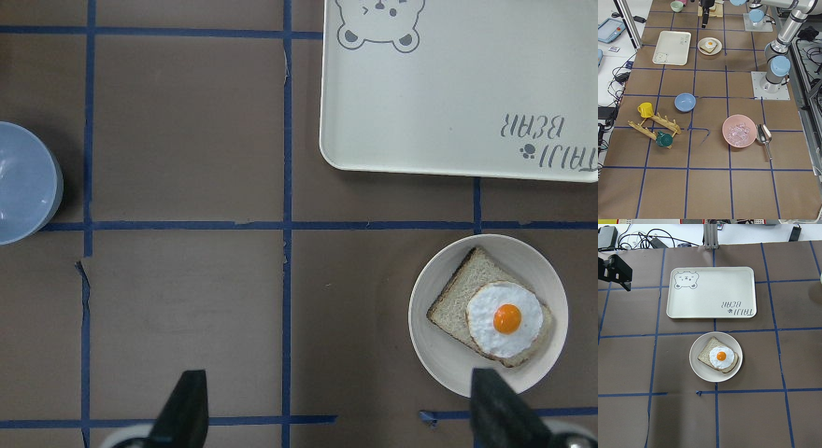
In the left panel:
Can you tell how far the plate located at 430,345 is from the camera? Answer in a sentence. Seen from the camera, the plate located at 430,345 lies at a depth of 529 mm.
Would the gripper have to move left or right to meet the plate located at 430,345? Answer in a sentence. Aligning the TCP with the plate located at 430,345 requires a shift to the right.
